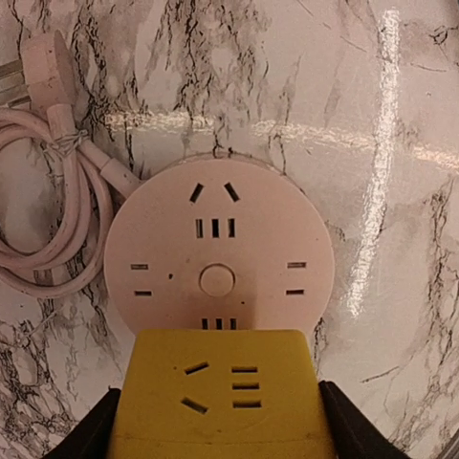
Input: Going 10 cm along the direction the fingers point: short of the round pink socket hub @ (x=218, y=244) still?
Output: Nope.
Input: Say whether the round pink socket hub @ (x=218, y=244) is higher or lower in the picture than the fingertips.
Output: Higher.
